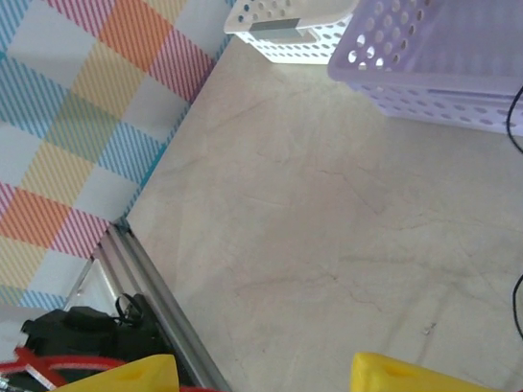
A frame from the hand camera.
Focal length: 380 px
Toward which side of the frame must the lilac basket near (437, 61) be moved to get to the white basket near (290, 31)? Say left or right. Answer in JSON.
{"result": "left"}

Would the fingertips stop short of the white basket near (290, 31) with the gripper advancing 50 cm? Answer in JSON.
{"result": false}

